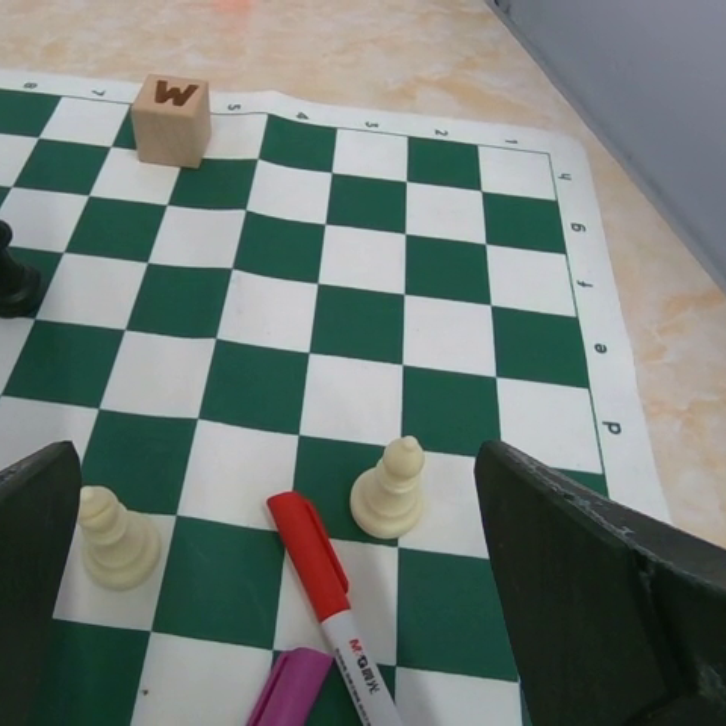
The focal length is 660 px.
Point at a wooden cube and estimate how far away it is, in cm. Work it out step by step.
Position in the image: (171, 105)
Edge pixels: (170, 76), (170, 165)
Apparent size = 165 - 76 = 89 px
Actual size ≈ 4.1 cm
Depth = focal length × actual size / apparent size = 660 × 4.1 / 89 = 30.4 cm
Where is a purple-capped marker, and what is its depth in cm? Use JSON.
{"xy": [282, 691], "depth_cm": 18.1}
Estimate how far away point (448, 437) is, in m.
0.241
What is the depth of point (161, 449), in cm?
23.1
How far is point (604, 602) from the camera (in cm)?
8.8
